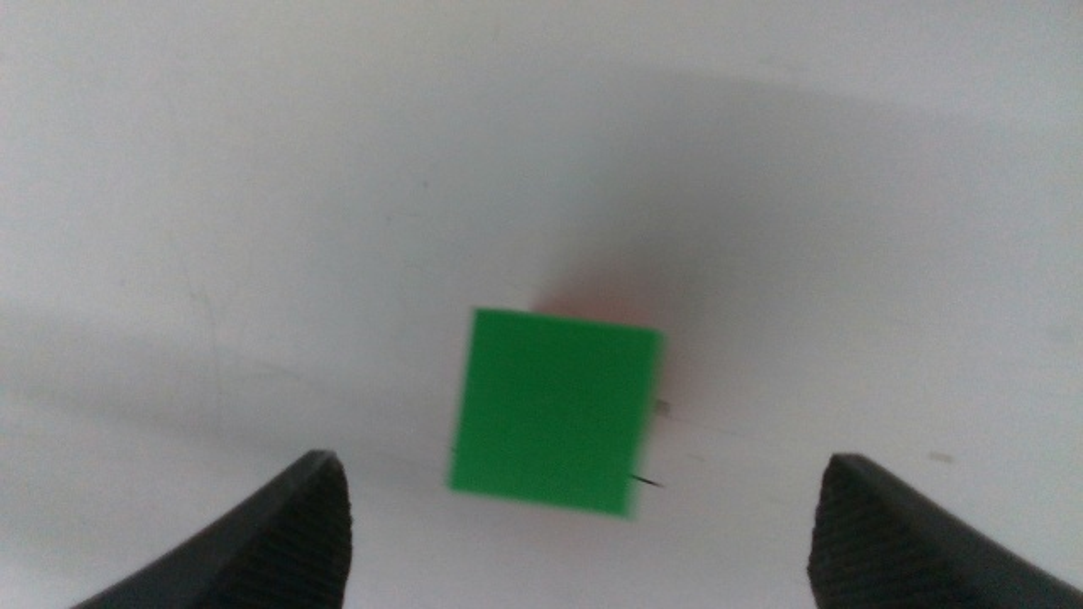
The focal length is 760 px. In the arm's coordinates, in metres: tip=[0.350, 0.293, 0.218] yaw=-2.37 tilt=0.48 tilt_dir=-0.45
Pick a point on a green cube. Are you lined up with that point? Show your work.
Green cube: at (555, 406)
Where the gripper would land: (624, 451)
Error right in the image ≈ -0.019 m
Error up in the image ≈ 0.012 m
Image right, in the arm's axes = (cos(yaw), sin(yaw)) = (cos(-2.37), sin(-2.37)) = (-0.717, -0.697)
Image up, in the arm's axes = (-sin(yaw), cos(yaw)) = (0.697, -0.717)
Move = error right × image right + error up × image up = -0.019 × (-0.717, -0.697) + 0.012 × (0.697, -0.717) = (0.022, 0.005) m
Goal = tip + move = (0.350, 0.293) + (0.022, 0.005) = (0.372, 0.298) m
Distance to move = √(0.022² + 0.005²) = 0.023 m
Lined up (within 0.02 m)? 0.023 ≥ 0.02, so no
